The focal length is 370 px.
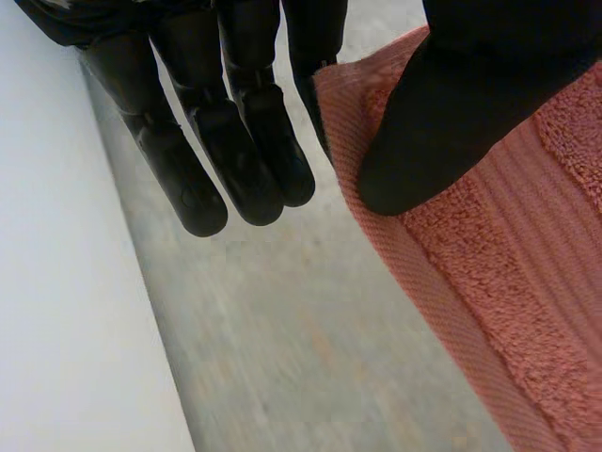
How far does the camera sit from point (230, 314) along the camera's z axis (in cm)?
57.9

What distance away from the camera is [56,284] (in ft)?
1.473

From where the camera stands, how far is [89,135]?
769 mm

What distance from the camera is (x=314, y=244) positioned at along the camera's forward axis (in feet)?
1.973

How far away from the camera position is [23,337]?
36.8 centimetres

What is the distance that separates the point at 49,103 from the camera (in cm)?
68.8

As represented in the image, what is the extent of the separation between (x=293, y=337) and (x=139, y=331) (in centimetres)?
22.7

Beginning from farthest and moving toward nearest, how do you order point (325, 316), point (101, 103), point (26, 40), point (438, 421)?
1. point (101, 103)
2. point (26, 40)
3. point (325, 316)
4. point (438, 421)

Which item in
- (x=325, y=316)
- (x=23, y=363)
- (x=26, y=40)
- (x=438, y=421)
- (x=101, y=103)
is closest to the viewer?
(x=23, y=363)

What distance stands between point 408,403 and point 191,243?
428 millimetres

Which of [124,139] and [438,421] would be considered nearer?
[438,421]

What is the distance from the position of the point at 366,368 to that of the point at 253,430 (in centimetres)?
17.5

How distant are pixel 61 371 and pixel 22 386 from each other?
46mm

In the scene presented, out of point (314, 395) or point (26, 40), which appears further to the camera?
point (26, 40)

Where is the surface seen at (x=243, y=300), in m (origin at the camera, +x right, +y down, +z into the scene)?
(-0.093, 0.114, 0.586)

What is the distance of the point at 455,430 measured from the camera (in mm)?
449

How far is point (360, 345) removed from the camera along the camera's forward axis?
518mm

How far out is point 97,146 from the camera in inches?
30.23

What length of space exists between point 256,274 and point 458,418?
345 millimetres

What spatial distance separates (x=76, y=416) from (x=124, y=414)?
0.219 ft

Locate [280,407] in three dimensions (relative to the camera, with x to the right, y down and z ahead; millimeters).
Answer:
(-29, 244, 505)

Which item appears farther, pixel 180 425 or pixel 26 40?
pixel 26 40

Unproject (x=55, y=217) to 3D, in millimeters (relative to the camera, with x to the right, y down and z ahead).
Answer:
(-349, -16, 518)
